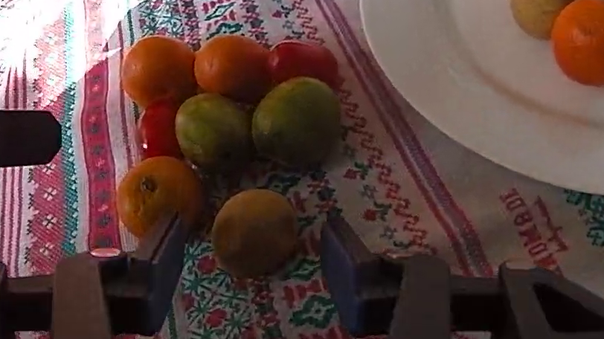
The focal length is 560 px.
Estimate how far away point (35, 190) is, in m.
0.229
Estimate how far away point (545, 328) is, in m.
0.064
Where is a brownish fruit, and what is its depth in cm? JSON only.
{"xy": [255, 231], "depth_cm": 15.4}
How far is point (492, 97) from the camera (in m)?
0.177
